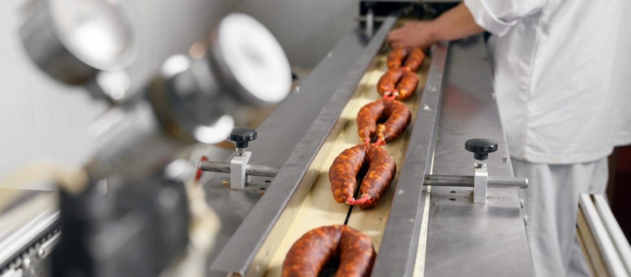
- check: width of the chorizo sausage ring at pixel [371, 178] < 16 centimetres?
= yep
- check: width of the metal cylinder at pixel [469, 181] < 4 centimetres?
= yep
